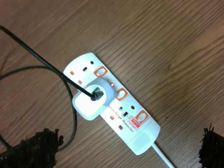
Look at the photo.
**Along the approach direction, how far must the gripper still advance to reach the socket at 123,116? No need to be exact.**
6 in

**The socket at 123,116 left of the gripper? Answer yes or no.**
yes

